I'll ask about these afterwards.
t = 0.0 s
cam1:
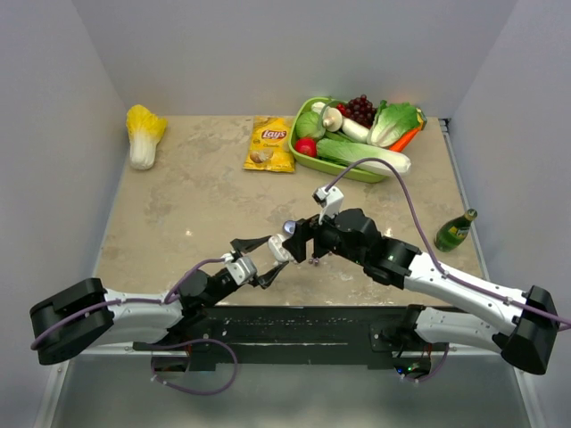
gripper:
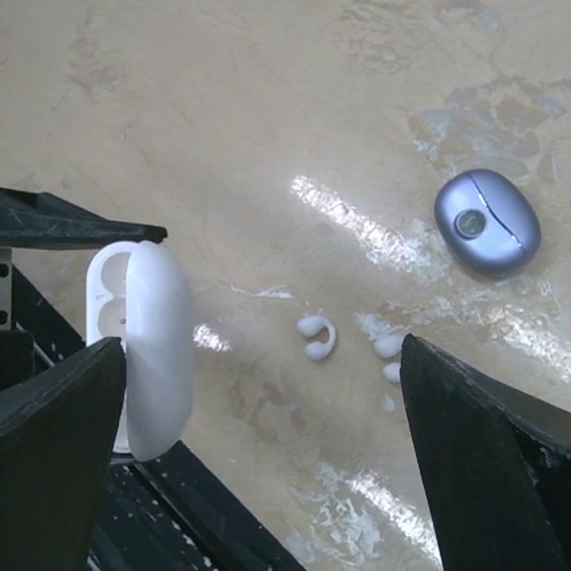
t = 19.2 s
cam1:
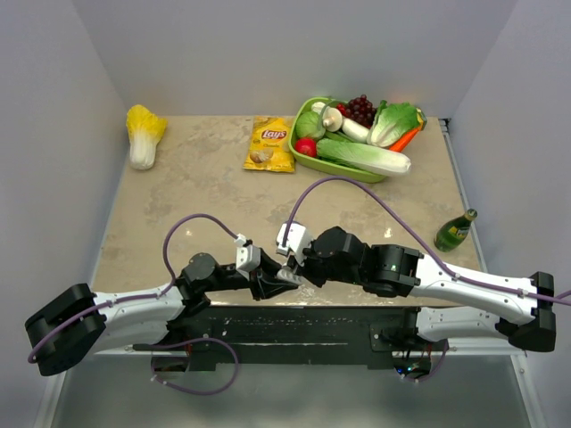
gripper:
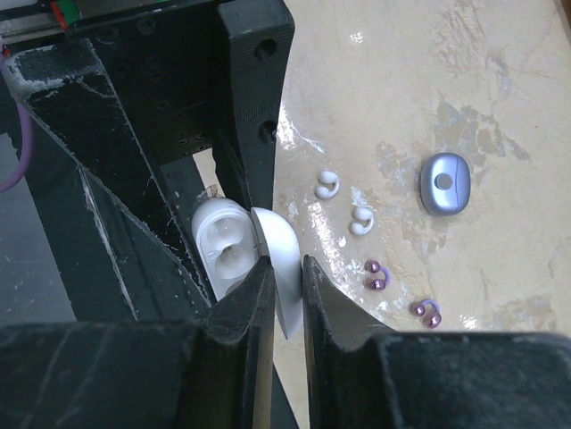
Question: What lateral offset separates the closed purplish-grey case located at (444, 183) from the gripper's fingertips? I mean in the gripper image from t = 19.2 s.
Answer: 149mm to the right.

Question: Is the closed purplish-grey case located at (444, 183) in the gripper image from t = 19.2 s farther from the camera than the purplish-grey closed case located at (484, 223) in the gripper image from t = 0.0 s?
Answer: Yes.

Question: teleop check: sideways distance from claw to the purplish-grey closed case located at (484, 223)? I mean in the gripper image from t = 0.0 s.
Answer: 120mm to the right.

